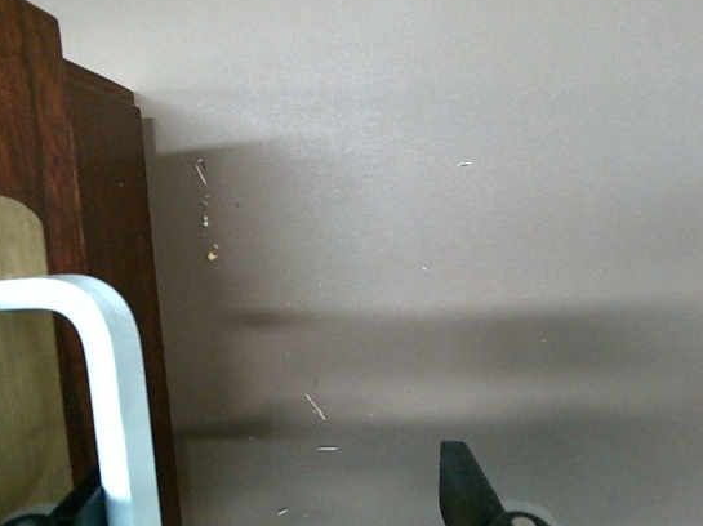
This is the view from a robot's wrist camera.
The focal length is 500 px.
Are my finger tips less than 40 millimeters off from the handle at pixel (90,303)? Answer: no
